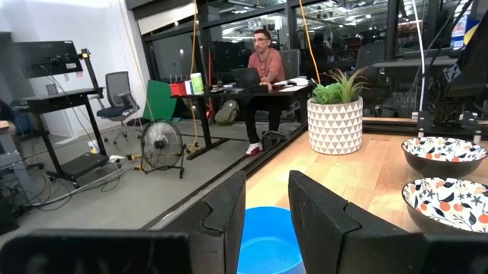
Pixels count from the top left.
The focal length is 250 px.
How far is the blue bowl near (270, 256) displaced sideways from the gripper fingers?
2.2 cm to the right
What is the projected distance from the fingertips to the blue bowl along the approach direction?
15.9 cm
Need the vertical delta between the gripper's pointing axis and the blue bowl in gripper coordinates.
20.3 cm down
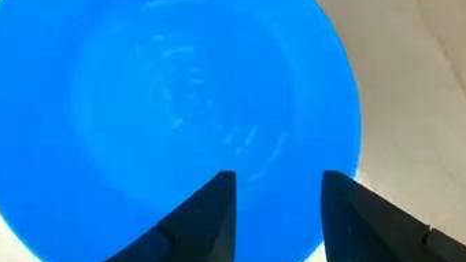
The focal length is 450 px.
How far is the bright blue mini bowl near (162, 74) displaced sideways from the gripper fingers?
4.0 cm to the left
What is the projected distance from the fingertips to the bright blue mini bowl along the approach direction?
6.4 cm
Need the vertical delta between the gripper's pointing axis and the bright blue mini bowl in gripper coordinates.
1.3 cm up
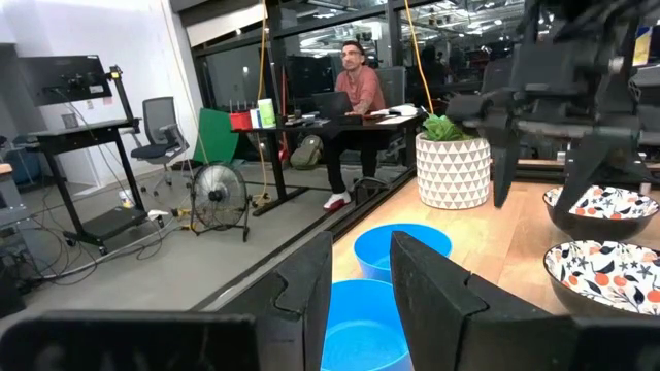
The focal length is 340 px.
How far is the blue bowl near (365, 346) displaced sideways from the gripper fingers?
2.2 cm to the right
What is the projected distance from the fingertips to the blue bowl near (365, 346) along the approach direction?
15.9 cm
Need the vertical delta between the gripper's pointing axis and the blue bowl near (365, 346) in gripper coordinates.
20.3 cm down
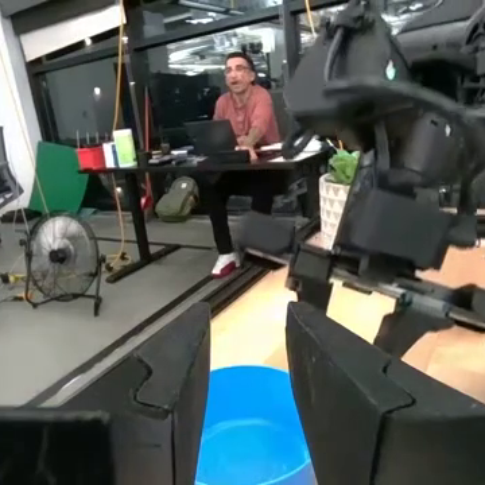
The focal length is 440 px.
How far is the blue bowl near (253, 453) displaced sideways from the gripper fingers?
2.2 cm to the right
What is the projected distance from the fingertips to the blue bowl along the approach direction?
15.9 cm
Need the vertical delta between the gripper's pointing axis and the blue bowl in gripper coordinates.
20.3 cm down
